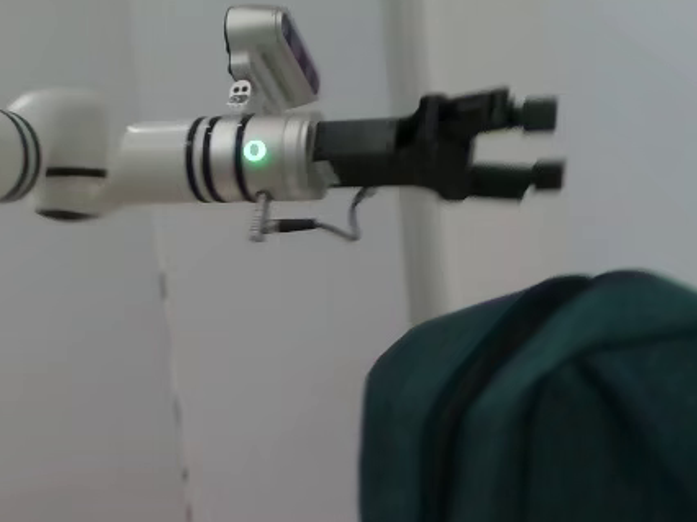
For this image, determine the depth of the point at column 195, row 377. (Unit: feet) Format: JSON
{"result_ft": 5.2}
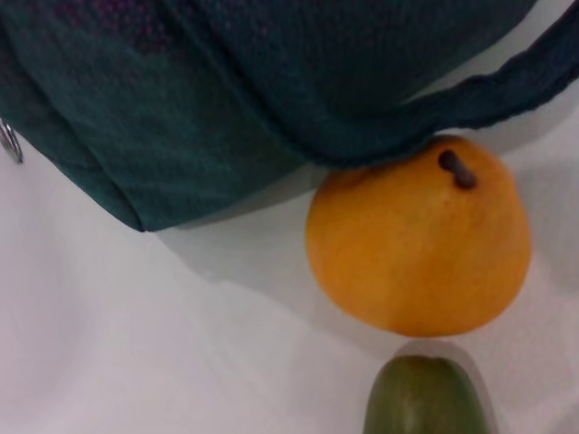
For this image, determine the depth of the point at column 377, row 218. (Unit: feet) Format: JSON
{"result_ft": 0.6}
